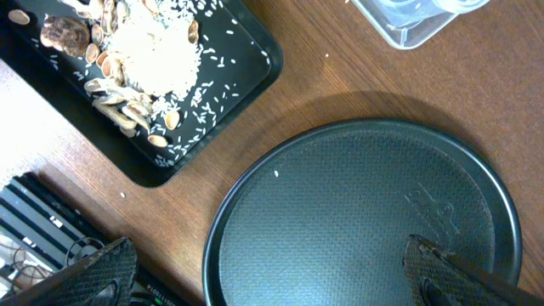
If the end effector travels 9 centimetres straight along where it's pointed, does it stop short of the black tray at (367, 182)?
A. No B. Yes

B

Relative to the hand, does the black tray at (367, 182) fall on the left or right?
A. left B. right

B

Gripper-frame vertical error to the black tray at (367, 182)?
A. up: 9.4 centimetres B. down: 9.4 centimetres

B

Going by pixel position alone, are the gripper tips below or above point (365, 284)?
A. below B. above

B

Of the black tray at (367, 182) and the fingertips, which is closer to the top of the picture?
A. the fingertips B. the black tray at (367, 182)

B

